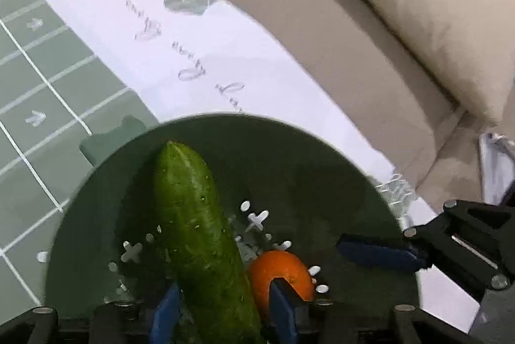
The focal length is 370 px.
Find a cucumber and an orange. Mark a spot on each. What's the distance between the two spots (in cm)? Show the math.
Cucumber: pixel (205, 262), depth ≈ 18.7 cm
Orange: pixel (271, 265), depth ≈ 21.9 cm
Difference in the image plane ≈ 3.9 cm
Depth difference = 21.9 - 18.7 = 3.2 cm
Total distance = √(difference in the image plane² + depth difference²) = √(3.9² + 3.2²) = 5.0 cm
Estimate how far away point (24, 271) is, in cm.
20.7
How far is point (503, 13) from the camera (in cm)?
39.2
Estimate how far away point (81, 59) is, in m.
0.275
